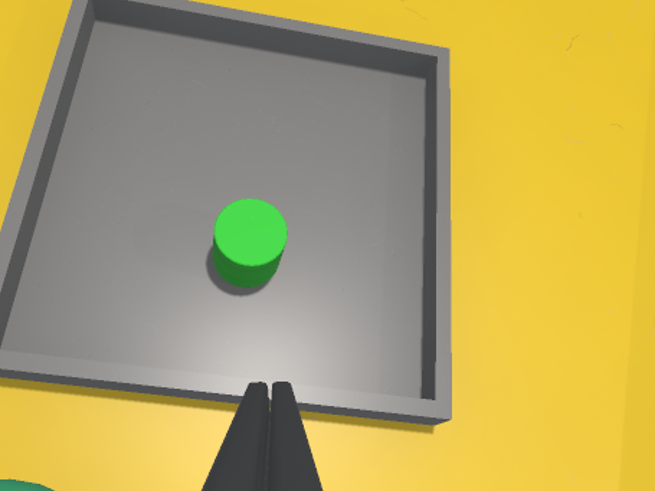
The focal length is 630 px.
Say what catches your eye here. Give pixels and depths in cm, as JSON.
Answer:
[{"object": "tray", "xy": [196, 144], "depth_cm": 29.1}, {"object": "cylinder", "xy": [248, 242], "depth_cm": 24.7}]

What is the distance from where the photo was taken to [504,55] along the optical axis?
350 mm

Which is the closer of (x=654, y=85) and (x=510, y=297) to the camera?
(x=510, y=297)

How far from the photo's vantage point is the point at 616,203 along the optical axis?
0.326m

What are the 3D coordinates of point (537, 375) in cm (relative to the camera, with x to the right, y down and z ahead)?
(9.2, 5.7, 28.2)

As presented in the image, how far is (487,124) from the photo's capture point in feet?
1.081

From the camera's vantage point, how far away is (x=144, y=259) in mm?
266

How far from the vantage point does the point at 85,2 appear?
0.946 ft

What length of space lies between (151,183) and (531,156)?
19.0 cm

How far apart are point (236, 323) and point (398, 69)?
0.513 feet

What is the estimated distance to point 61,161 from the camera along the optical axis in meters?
0.275

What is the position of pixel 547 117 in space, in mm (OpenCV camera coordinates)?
(117, -68, 339)

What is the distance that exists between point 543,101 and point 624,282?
0.343ft

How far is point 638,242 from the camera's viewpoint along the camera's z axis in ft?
1.046

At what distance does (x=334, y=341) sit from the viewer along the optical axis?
0.878 ft

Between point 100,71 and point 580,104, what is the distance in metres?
0.250
